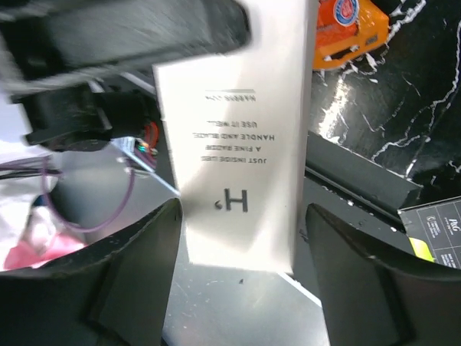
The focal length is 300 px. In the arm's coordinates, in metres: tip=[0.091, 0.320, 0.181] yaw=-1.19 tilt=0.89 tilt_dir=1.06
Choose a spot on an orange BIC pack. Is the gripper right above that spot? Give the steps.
Orange BIC pack: pixel (351, 24)
Going straight down, the gripper lands at: (241, 211)
Gap right in the image: about 0.001 m
Gap up in the image: about 0.110 m
Image right, in the arm's axes = (cos(yaw), sin(yaw)) = (cos(-1.19), sin(-1.19)) = (0.372, -0.928)
Image up, in the arm's axes = (-sin(yaw), cos(yaw)) = (0.928, 0.372)
Move = gap right * image right + gap up * image up = 0.001 * (0.372, -0.928) + 0.110 * (0.928, 0.372) = (0.102, 0.040) m
Goal = tip + move = (0.091, 0.320) + (0.102, 0.040) = (0.193, 0.360) m
Distance to move = sqrt(0.102^2 + 0.040^2) = 0.110 m
Lined up (within 0.02 m)? 0.110 >= 0.02, so no
